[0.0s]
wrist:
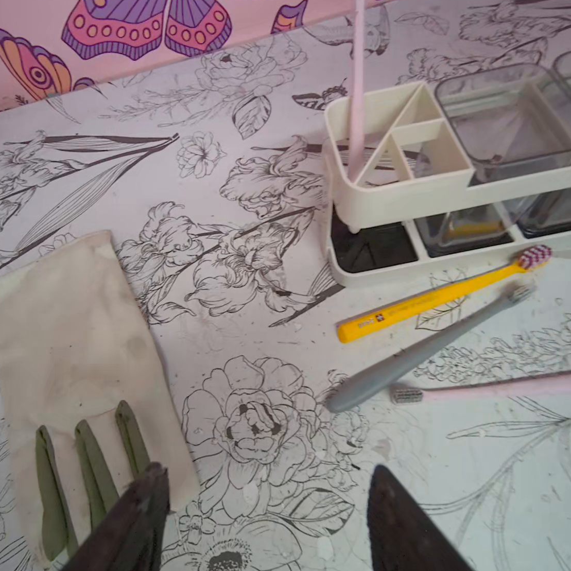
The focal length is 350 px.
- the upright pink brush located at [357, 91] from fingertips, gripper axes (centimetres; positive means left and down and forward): -5.8, -9.3, +19.3
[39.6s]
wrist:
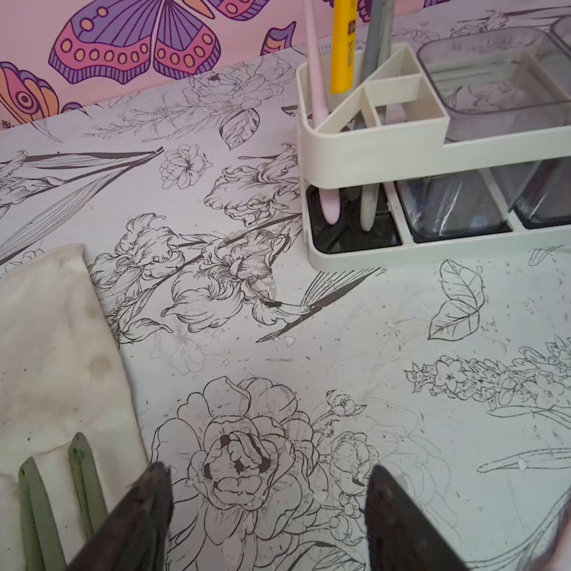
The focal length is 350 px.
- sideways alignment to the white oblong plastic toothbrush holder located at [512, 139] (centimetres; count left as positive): -12.7
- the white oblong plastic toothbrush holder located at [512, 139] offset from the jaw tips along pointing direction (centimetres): 13.0
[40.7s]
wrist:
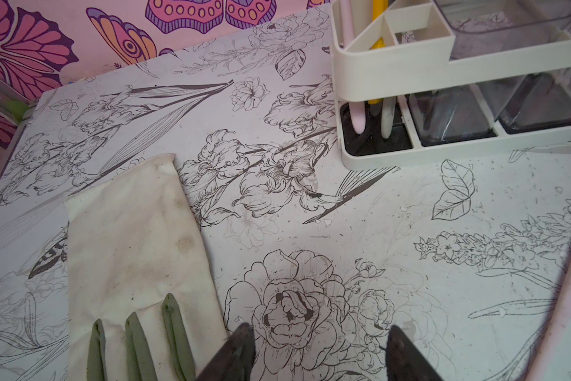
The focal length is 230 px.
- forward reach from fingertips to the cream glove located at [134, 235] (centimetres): 13.1
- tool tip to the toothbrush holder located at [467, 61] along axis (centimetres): 11.1
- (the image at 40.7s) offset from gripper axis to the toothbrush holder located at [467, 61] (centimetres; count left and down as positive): -9.5, -9.7
